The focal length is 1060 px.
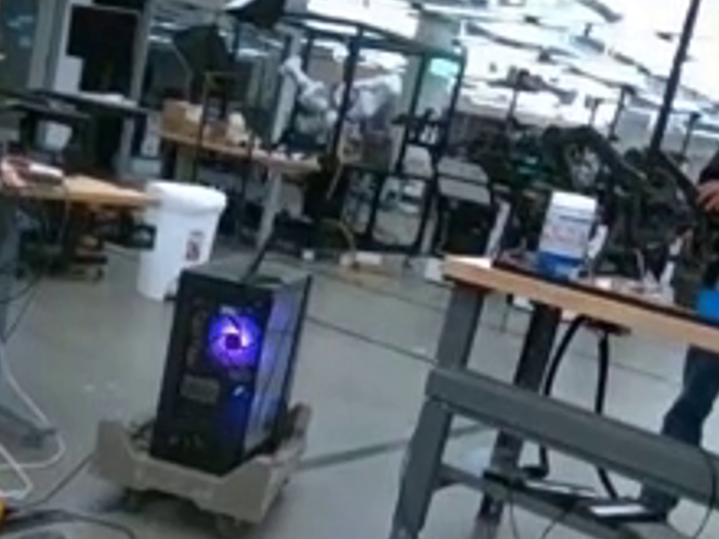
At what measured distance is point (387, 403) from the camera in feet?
13.520

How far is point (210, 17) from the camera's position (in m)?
5.111

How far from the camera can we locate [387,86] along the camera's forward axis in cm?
515.9

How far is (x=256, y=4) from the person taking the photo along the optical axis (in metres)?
5.119

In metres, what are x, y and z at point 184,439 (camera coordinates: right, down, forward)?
(-0.468, 0.454, 2.763)

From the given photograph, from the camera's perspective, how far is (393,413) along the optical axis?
4.028 metres

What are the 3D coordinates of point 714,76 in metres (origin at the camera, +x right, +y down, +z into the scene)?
(1.291, -0.695, 4.185)

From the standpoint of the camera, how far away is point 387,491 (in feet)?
10.643

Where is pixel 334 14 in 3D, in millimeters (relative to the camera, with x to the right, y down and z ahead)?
(-139, -1218, 5314)

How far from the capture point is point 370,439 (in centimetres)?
367.1

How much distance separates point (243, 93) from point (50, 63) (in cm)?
94.1

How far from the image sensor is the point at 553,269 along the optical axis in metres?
2.196

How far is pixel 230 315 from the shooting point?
2745mm
